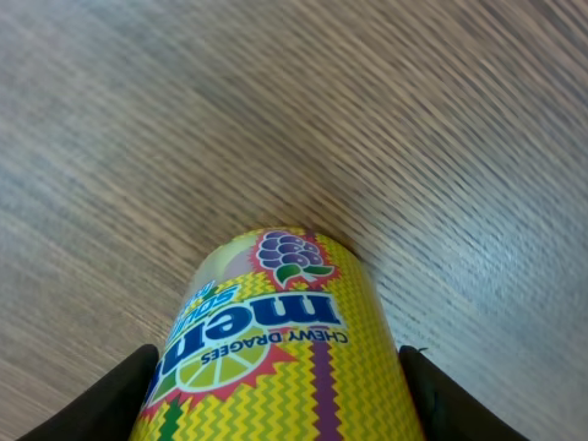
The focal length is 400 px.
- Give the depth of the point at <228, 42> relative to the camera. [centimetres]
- It's roughly 9.7 centimetres from the lens.
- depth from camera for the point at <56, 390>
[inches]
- I'd estimate 6.1 inches.
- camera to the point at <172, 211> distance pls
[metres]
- Roughly 0.117 metres from the viewpoint.
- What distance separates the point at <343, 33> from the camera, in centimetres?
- It's about 9.5 centimetres away.
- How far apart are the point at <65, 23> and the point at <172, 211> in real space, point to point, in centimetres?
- I get 5.5 centimetres.
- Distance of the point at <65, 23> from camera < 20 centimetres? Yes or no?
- yes
